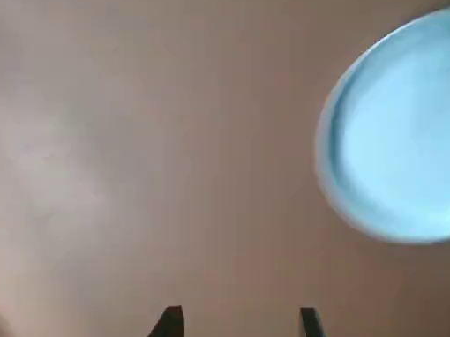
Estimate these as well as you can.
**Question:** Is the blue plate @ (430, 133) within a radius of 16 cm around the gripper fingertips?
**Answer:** No.

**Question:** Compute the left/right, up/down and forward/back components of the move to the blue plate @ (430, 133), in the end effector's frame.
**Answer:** 15.0 cm to the right, then 9.5 cm up, then 14.3 cm forward.

